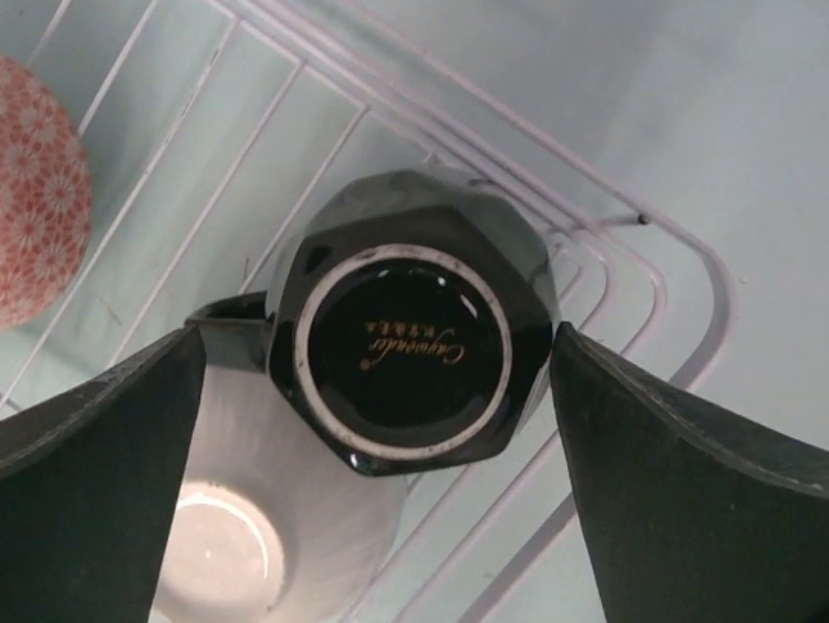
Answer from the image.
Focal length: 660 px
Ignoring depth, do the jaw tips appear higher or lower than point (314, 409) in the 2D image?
higher
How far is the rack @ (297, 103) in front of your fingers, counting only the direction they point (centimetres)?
14.3 centimetres
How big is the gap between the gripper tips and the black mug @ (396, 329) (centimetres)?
1.4 centimetres
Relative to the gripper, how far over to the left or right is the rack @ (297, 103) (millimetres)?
33 millimetres left
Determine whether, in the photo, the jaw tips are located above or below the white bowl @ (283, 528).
above
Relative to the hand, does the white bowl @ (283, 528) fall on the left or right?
left
